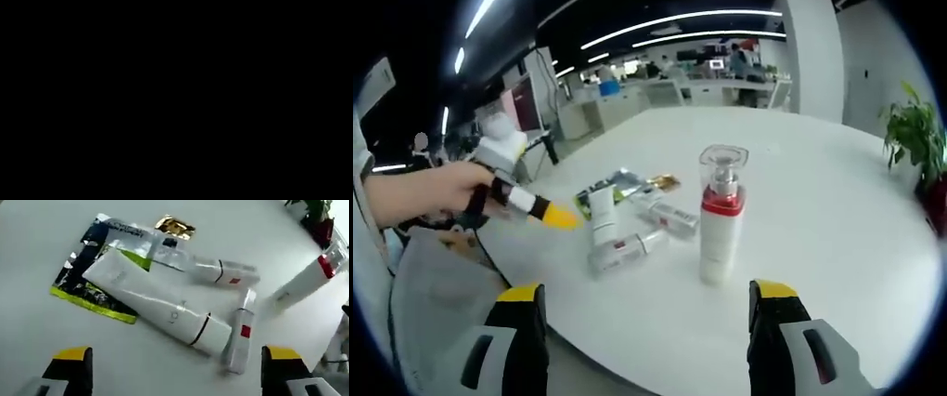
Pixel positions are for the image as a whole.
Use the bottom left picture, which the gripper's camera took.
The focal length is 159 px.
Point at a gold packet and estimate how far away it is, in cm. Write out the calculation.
Position in the image: (174, 228)
Endpoints: (159, 221), (192, 235)
Span in the image = sqrt((192 - 159)**2 + (235 - 221)**2) = 36 px
Physical span ~ 6.6 cm
Distance = focal length * physical span / span in the image = 159 * 6.6 / 36 = 29.1 cm
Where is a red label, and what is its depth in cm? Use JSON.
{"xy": [245, 331], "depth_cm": 17.3}
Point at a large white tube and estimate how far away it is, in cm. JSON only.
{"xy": [158, 304], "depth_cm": 16.9}
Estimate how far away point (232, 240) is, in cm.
31.4
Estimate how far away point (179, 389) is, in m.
0.144
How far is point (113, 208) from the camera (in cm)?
27.2
